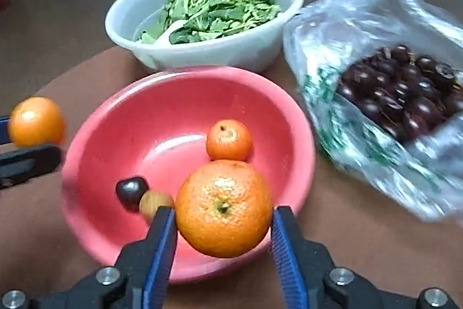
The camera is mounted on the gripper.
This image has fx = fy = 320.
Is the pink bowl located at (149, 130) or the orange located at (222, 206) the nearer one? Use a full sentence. Between the pink bowl located at (149, 130) and the orange located at (222, 206), the one more in the foreground is the orange.
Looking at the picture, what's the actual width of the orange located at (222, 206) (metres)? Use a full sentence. The orange located at (222, 206) is approximately 0.037 m in width.
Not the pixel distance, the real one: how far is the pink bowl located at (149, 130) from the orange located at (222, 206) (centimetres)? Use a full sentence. Measured point to point, the pink bowl located at (149, 130) and the orange located at (222, 206) are 19.9 cm apart.
